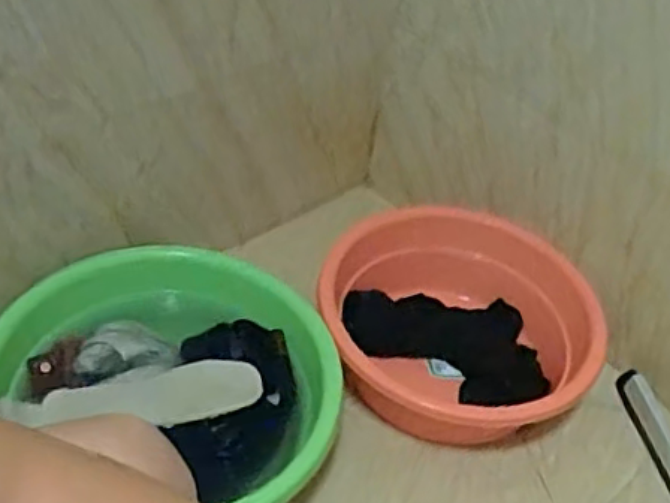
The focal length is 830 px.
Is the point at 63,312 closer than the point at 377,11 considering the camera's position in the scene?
Yes

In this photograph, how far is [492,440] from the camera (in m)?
0.99

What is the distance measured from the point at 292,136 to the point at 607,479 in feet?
1.86

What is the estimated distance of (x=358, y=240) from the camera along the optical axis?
3.563ft

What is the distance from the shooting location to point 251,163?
1.09m

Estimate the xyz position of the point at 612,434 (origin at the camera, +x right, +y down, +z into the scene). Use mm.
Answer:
(332, 219, 992)

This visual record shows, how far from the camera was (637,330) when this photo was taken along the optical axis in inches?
40.73

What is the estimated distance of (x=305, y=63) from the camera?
1.05 m

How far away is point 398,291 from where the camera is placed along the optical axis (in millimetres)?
1111

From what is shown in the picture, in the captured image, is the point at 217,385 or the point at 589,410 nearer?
the point at 217,385

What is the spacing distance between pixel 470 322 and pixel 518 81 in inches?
12.65

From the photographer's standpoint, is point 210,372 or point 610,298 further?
point 610,298

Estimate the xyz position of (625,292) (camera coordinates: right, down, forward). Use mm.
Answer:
(362, 51, 1033)

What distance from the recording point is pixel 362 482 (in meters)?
0.95

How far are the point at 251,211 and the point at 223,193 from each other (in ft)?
0.22

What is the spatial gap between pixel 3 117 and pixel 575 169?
0.66m

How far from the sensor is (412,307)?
3.653ft

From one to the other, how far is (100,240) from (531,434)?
56.3cm

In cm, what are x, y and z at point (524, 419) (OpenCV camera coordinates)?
(20.7, 18.4, 90.7)

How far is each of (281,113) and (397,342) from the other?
33.0 cm

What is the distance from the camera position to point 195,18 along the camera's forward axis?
3.106 feet
